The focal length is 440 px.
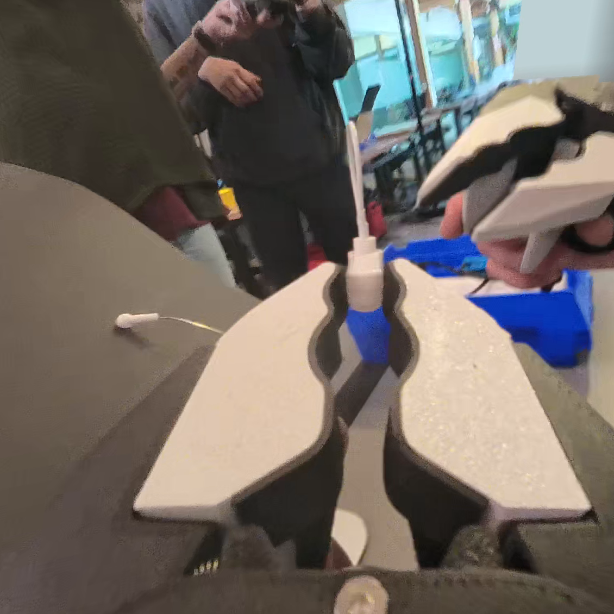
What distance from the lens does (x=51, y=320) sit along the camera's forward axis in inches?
12.02

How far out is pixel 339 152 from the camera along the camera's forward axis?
1440 millimetres

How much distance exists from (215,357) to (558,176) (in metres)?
0.149

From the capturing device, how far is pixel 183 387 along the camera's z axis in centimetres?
8.7

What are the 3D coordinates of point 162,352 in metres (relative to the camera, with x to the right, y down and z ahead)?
(-0.095, 0.031, 0.318)

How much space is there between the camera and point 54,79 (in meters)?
0.795

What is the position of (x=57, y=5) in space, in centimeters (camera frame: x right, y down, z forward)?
(-40.0, -49.8, 77.9)

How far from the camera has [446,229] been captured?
0.258m

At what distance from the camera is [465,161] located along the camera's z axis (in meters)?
0.174

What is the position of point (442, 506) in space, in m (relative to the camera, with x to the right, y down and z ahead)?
(0.021, 0.030, 0.065)

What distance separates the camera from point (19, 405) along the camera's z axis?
0.257 meters

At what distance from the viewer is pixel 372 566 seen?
0.337m

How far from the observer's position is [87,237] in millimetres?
377

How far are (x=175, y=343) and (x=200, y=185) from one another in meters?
0.668
